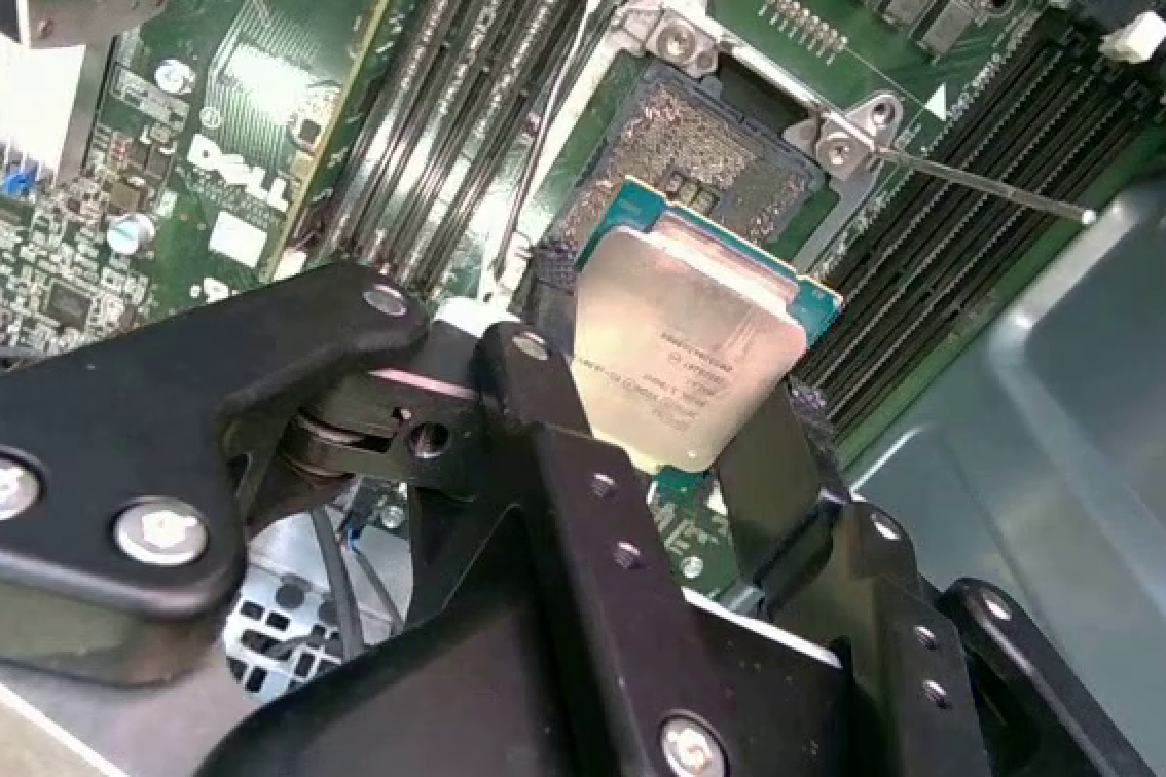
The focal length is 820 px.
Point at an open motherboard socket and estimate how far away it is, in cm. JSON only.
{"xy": [726, 144], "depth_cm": 19.7}
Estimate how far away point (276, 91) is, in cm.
19.6
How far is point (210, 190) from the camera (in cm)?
21.0
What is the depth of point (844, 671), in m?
0.092
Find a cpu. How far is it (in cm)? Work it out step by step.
Location: (691, 350)
Opposite edges: (575, 282), (766, 397)
Span in the image = √((766 − 575)² + (397 − 282)²) = 223 px
Real span ≈ 4.1 cm
Depth = focal length × real span ÷ span in the image = 820 × 4.1 ÷ 223 = 15.1 cm
